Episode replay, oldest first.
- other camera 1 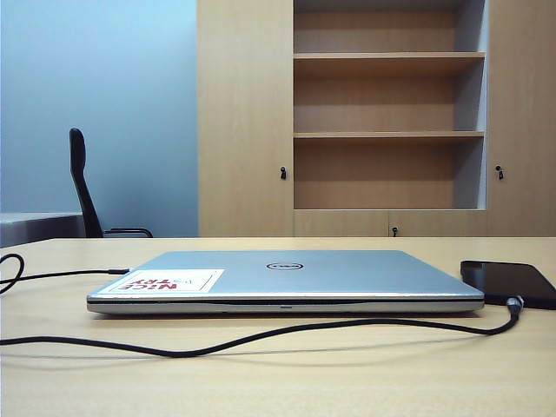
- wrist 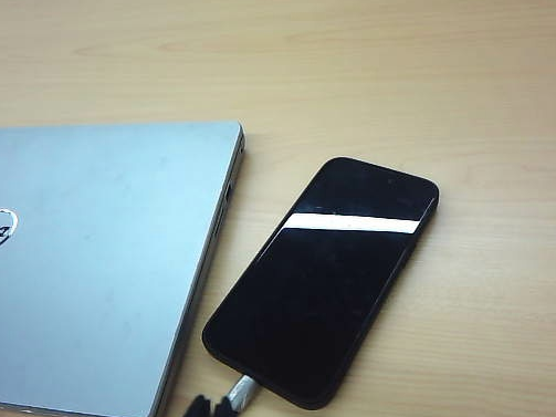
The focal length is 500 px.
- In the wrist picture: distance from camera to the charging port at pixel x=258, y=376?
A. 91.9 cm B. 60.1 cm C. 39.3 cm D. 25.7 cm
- D
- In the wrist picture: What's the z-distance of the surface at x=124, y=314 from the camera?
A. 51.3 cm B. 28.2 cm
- B
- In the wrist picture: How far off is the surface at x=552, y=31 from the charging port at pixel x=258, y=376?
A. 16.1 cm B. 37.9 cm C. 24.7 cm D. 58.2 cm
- B
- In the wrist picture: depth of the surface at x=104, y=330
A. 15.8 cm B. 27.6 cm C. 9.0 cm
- B
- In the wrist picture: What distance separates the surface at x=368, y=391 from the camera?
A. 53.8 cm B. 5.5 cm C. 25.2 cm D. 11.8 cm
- C
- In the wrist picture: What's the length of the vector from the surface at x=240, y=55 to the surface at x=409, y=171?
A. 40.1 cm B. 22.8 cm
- B
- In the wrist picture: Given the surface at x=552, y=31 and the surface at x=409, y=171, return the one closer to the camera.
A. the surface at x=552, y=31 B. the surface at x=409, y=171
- B
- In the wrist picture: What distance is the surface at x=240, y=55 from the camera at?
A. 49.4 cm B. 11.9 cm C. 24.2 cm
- A
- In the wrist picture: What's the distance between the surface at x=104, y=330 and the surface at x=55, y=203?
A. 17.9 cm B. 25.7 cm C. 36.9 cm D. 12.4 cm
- D
